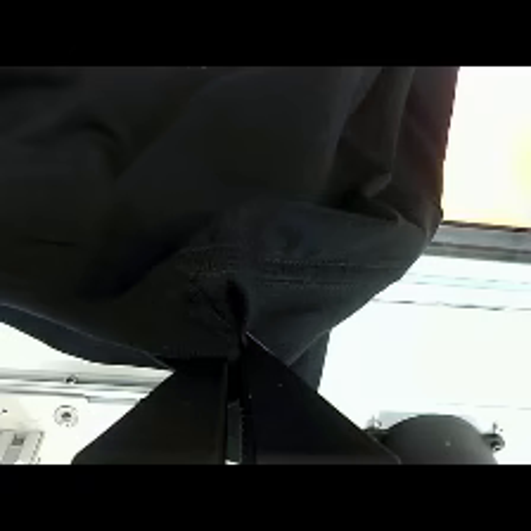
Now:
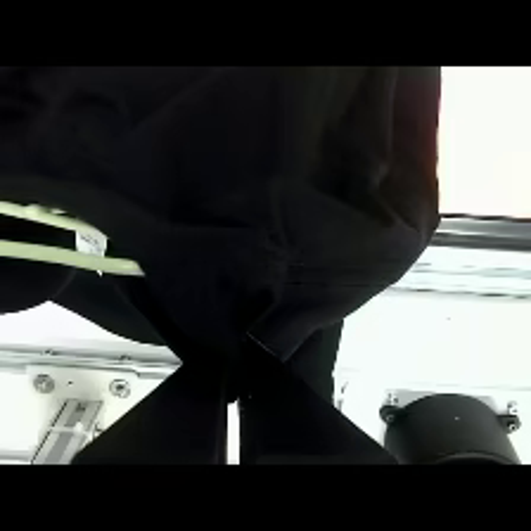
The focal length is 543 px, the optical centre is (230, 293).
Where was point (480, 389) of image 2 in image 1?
[462, 408]
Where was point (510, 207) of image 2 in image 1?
[509, 215]
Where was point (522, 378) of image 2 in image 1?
[507, 395]
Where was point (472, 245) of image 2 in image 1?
[467, 255]
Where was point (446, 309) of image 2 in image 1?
[435, 323]
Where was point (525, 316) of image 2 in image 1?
[514, 331]
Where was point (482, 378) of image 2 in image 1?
[467, 395]
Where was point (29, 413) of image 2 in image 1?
out of view
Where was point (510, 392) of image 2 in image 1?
[494, 409]
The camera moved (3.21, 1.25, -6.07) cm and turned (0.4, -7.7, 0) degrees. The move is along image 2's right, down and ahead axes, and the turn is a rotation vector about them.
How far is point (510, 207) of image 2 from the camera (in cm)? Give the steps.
In image 1: (509, 215)
Lens distortion: small
With the camera's turn undone = (509, 215) rotated by (-0.4, 7.7, 0) degrees = (608, 212)
Shift in x = 608 - 510 = 98 px
Pixels from centre = 608 - 230 = 378 px
Depth = (focal length × move right - pixels from centre × move ahead) / shift = (543 × 3.21 - 378 × (-6.07)) / 98 = (1743.03 - (-2294.46)) / 98 = 4037.49 / 98 = 41.2 cm
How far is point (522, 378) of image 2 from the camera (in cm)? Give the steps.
In image 1: (507, 395)
Lens distortion: small
With the camera's turn undone = (507, 395) rotated by (-0.4, 7.7, 0) degrees = (607, 408)
Shift in x = 607 - 522 = 85 px
Pixels from centre = 607 - 230 = 377 px
Depth = (focal length × move right - pixels from centre × move ahead) / shift = (543 × 3.21 - 377 × (-6.07)) / 85 = (1743.03 - (-2288.39)) / 85 = 4031.42 / 85 = 47.4 cm
